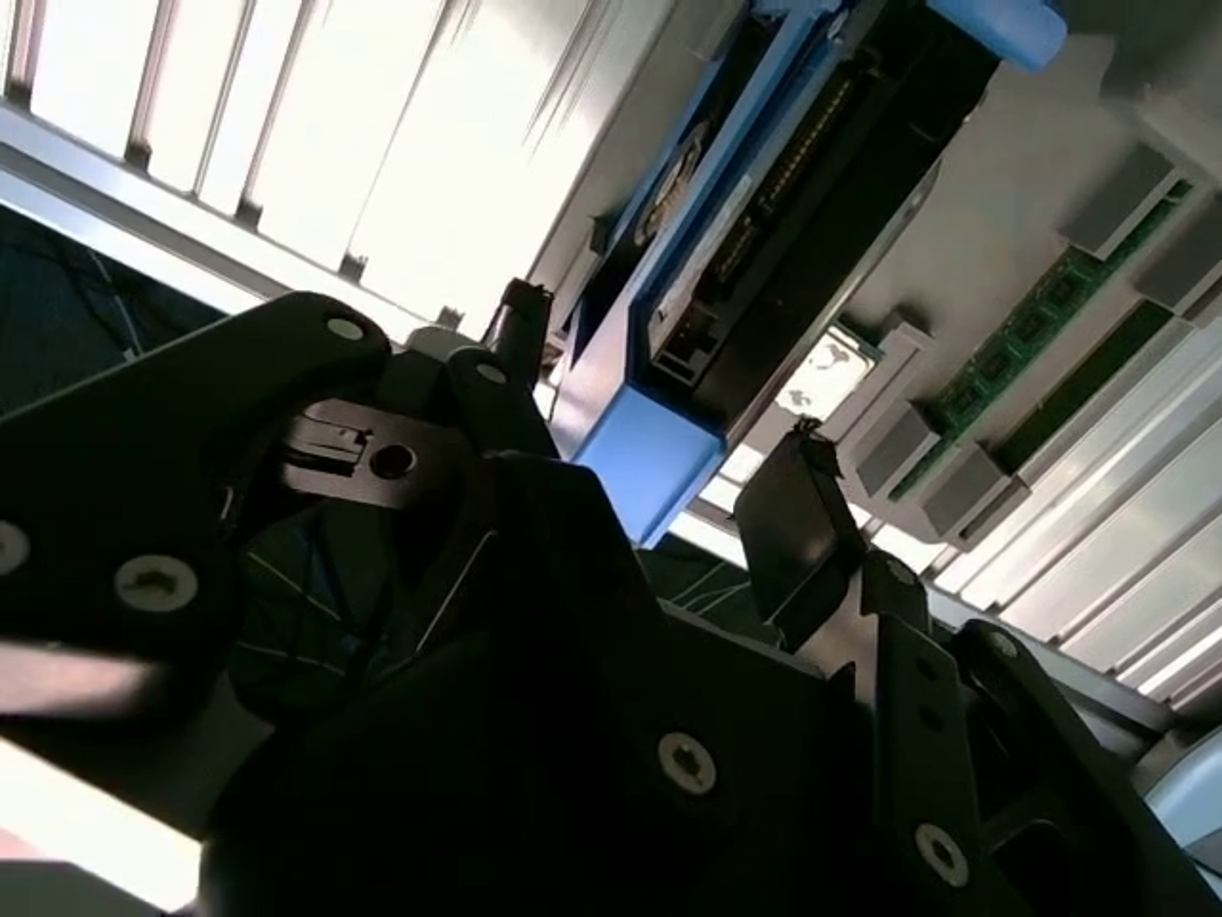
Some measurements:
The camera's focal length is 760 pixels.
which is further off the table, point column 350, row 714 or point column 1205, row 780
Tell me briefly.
It's point column 350, row 714.
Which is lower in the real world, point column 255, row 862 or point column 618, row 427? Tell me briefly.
It's point column 618, row 427.
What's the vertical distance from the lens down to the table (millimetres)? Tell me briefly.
It's 271 millimetres up.
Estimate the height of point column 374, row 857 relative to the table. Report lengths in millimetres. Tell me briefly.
It's 239 millimetres up.
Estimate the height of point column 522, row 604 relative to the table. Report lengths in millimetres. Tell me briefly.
It's 209 millimetres up.
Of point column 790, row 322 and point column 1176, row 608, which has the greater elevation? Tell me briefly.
It's point column 790, row 322.
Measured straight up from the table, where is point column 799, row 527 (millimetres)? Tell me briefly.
It's 162 millimetres up.
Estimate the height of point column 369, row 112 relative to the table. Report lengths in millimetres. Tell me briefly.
It's 0 millimetres up.
